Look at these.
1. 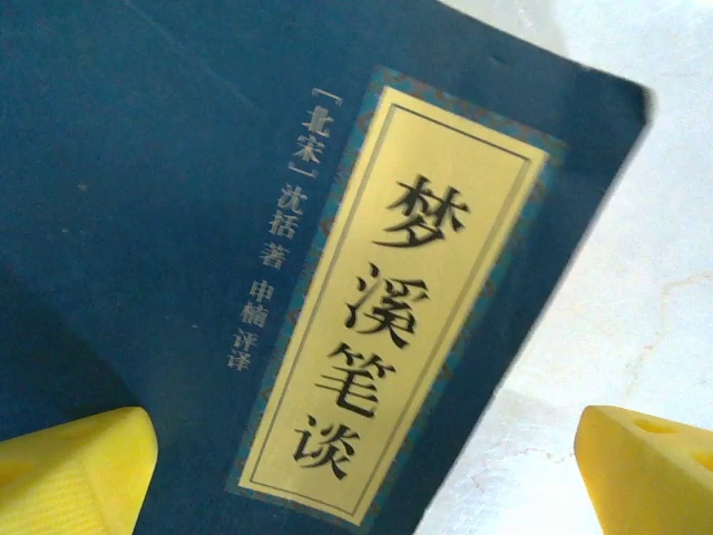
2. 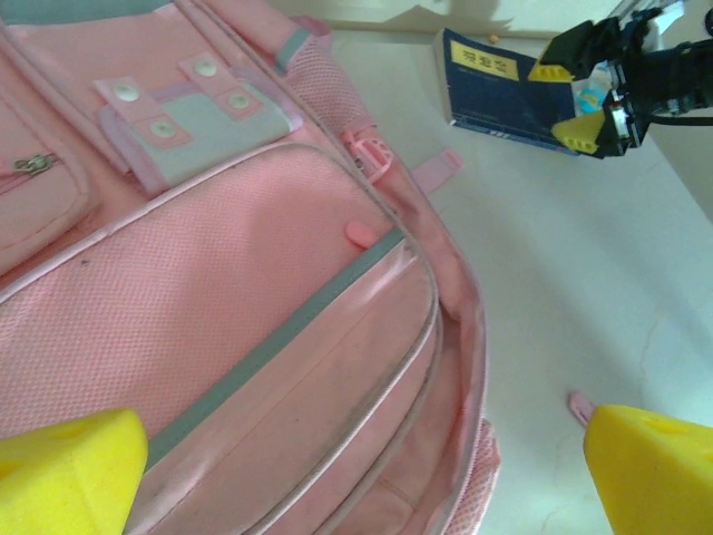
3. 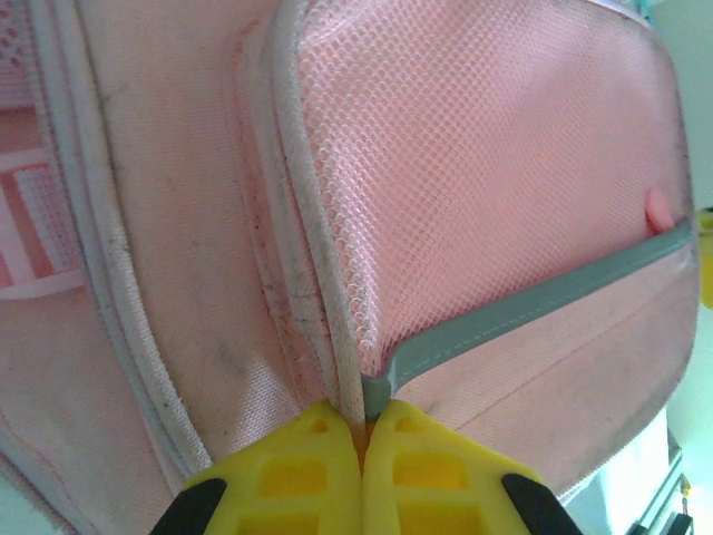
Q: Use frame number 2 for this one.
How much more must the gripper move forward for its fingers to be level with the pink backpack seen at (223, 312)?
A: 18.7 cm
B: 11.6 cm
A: B
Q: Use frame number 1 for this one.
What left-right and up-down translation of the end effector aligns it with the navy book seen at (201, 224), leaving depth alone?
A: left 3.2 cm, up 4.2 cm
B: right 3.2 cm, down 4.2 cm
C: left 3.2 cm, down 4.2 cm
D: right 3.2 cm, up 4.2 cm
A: A
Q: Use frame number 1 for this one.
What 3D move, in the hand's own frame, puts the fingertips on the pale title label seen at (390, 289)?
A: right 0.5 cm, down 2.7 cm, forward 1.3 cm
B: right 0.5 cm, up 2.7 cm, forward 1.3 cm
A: B
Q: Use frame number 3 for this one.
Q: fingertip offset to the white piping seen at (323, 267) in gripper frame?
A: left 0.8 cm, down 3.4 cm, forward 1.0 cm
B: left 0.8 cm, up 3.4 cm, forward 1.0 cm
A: B
